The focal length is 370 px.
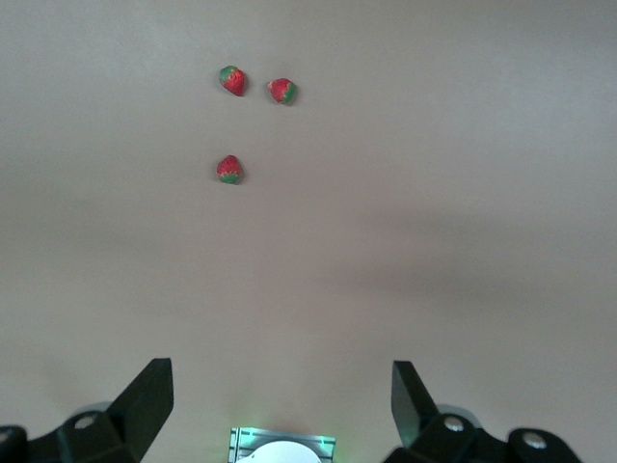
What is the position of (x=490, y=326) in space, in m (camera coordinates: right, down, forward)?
(0.301, 0.157, 0.623)

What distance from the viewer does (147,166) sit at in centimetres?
53.7

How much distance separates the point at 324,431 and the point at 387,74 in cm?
61.7

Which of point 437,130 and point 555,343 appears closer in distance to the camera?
point 437,130

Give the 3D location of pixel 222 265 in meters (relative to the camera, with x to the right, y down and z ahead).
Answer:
(-0.139, 0.051, 0.585)

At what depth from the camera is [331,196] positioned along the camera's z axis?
0.552 meters

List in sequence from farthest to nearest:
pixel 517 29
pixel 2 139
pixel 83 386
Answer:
pixel 83 386 > pixel 2 139 > pixel 517 29

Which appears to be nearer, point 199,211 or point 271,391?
point 199,211

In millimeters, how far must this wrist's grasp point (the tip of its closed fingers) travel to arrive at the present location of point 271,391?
546

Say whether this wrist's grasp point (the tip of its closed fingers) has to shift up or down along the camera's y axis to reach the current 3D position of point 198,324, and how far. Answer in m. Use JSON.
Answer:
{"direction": "down", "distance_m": 0.092}

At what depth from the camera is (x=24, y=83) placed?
50.1 centimetres

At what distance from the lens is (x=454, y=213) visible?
56.2 cm

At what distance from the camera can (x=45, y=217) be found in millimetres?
558

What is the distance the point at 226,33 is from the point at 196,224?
0.268m

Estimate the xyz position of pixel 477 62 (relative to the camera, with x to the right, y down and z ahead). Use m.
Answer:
(0.224, -0.229, 0.497)

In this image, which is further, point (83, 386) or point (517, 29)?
point (83, 386)

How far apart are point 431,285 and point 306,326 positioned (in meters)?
0.215

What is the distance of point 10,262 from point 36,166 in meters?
0.168

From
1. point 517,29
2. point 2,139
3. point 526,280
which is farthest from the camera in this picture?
point 526,280

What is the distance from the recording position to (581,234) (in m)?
0.573

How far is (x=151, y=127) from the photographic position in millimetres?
520

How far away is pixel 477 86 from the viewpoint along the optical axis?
50.6 cm

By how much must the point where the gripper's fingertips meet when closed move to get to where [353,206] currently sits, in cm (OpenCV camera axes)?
(7.4, -9.9, 39.3)

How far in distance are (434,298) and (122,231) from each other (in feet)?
1.643

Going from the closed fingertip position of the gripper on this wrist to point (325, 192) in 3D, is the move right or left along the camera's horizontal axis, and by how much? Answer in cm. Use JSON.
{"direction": "right", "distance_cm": 3.2}

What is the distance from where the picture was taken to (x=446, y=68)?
0.499m

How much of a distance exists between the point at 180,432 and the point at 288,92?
2.058ft
